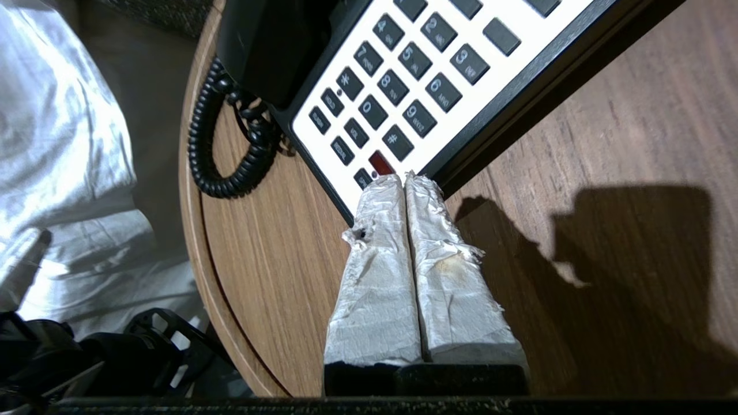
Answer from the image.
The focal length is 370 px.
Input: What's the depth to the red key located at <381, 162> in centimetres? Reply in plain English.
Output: In this image, the depth of the red key located at <381, 162> is roughly 17.8 cm.
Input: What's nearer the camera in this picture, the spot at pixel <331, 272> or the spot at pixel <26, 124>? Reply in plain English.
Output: Of the spot at pixel <331, 272> and the spot at pixel <26, 124>, the one in front from the camera's view is the spot at pixel <331, 272>.
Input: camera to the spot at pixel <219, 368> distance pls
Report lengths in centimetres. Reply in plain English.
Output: The spot at pixel <219, 368> sits 47.0 cm from the camera.
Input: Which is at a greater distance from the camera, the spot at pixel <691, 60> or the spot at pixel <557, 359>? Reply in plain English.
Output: Depth comparison of the spot at pixel <691, 60> and the spot at pixel <557, 359>: the farther is the spot at pixel <557, 359>.
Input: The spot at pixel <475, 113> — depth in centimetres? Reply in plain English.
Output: Relative to the camera, the spot at pixel <475, 113> sits at a depth of 15.1 cm.
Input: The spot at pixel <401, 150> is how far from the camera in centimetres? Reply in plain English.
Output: The depth of the spot at pixel <401, 150> is 17.1 cm.
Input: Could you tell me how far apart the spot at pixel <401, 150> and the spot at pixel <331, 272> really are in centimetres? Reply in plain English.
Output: As the crow flies, the spot at pixel <401, 150> to the spot at pixel <331, 272> is 10.5 cm.
